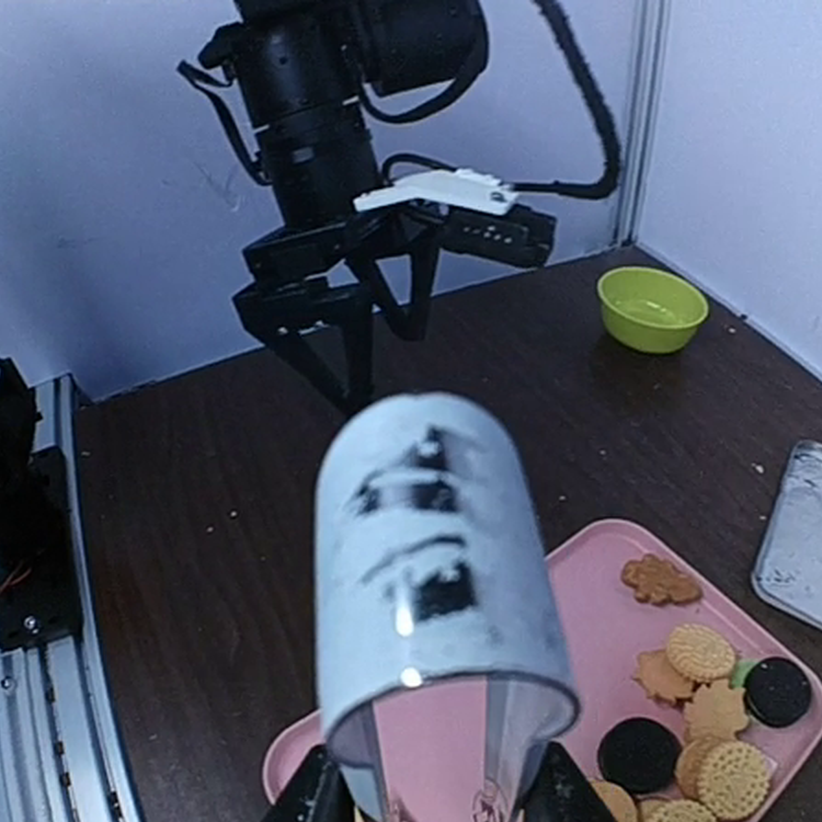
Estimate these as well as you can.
sideways move needed to align with the pink tray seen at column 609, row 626 (inches)? -> About 4.5 inches right.
What's the remaining forward stroke to the pink tray (inches)? -> About 9.4 inches along the axis.
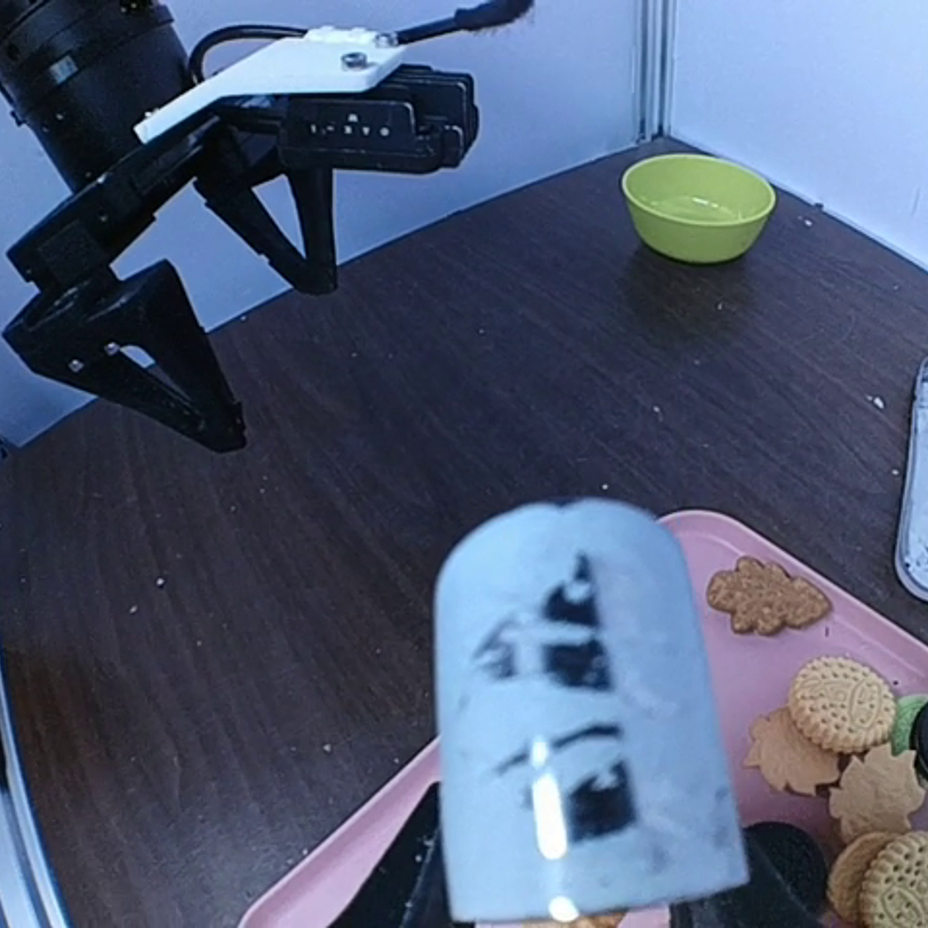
sideways move needed to align with the pink tray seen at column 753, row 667 (inches)? -> About 3.2 inches right.
What's the remaining forward stroke to the pink tray (inches)? -> About 5.9 inches along the axis.
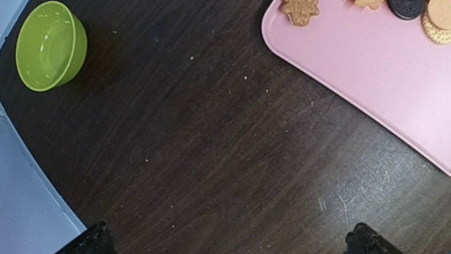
sideways move needed to align with the pink tray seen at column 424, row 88 (inches)? -> About 8.5 inches right.
What's the remaining forward stroke to the lime-green bowl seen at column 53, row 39 (inches)? -> About 10.8 inches along the axis.
